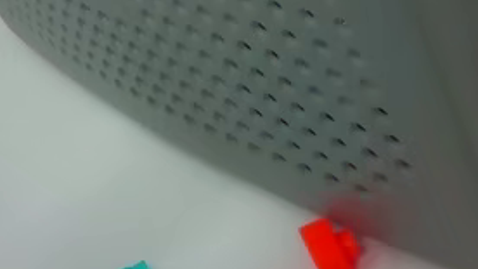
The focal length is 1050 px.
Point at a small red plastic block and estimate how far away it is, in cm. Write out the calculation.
Pixel: (335, 250)
Endpoints: (314, 261), (355, 239)
Apparent size = √((355 - 314)² + (261 - 239)²) = 47 px
Real size ≈ 1.4 cm
Depth = focal length · real size / apparent size = 1050 · 1.4 / 47 = 31.3 cm
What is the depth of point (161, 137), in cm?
41.5
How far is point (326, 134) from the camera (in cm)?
28.5
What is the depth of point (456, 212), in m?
0.269
